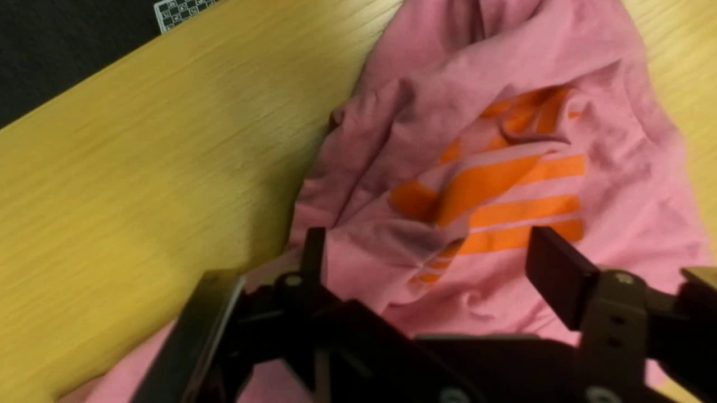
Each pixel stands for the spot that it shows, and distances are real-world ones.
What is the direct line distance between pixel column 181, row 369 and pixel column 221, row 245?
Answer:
12.6 cm
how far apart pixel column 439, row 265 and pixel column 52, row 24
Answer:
100.1 cm
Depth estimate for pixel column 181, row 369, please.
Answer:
8.0 cm
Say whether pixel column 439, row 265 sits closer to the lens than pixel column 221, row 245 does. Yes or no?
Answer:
Yes
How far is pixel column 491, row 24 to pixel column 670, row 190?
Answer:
12.6 cm
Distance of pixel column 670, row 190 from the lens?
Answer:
21.1 cm
